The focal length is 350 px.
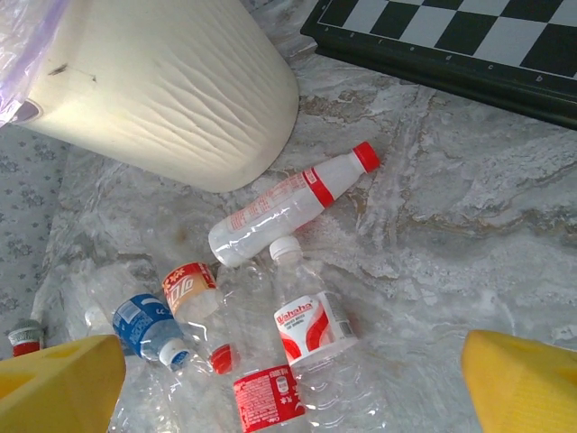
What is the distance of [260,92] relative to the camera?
15.48 inches

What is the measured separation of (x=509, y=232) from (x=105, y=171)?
69.5cm

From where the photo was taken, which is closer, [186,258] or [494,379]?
[494,379]

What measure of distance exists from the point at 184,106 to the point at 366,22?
0.222m

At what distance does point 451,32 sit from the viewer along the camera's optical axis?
1.075ft

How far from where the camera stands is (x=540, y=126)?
0.303 m

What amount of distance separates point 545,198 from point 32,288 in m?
0.933

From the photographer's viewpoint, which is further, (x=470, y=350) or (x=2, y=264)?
(x=2, y=264)

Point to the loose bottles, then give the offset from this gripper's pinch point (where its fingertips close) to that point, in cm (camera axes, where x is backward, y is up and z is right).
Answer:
[311, 329], offset (-20.9, -6.1, 1.8)

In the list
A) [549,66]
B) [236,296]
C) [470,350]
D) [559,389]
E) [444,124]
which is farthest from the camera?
[236,296]

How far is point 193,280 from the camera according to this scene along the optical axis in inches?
16.24

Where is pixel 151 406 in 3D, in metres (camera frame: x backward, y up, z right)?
(-0.462, -0.251, -0.183)

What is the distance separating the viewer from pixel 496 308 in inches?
11.26

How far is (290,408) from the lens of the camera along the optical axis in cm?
31.3

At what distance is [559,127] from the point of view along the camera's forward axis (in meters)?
0.296

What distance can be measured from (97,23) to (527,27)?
1.105 feet

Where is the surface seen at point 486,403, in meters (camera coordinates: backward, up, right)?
(-0.084, -0.045, 0.047)

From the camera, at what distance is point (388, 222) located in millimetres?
355

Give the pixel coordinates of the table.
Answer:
(469, 234)
